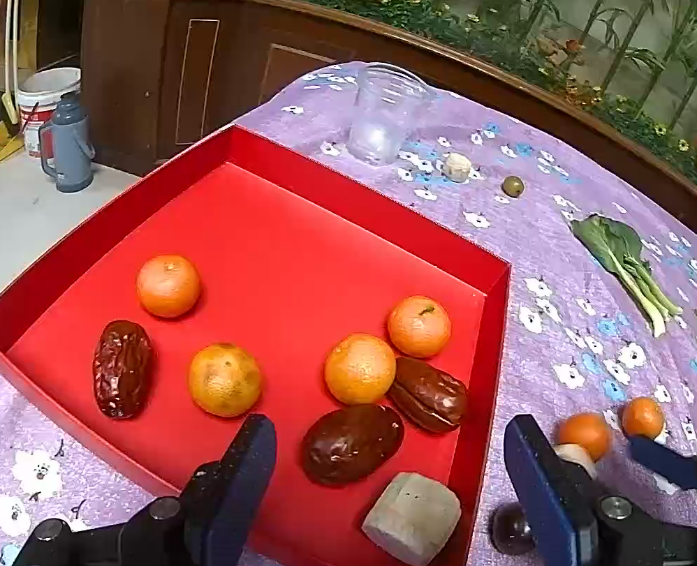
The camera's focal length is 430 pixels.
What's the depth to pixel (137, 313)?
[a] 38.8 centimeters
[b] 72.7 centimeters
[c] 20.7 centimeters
c
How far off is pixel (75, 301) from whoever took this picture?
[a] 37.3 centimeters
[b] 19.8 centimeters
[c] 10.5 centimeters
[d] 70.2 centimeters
b
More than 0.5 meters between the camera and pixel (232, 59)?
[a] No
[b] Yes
b
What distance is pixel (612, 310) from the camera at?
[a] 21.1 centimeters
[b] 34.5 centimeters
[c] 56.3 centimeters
b
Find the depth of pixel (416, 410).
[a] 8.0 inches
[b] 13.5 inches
a
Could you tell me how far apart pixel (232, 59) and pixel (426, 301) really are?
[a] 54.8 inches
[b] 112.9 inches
a
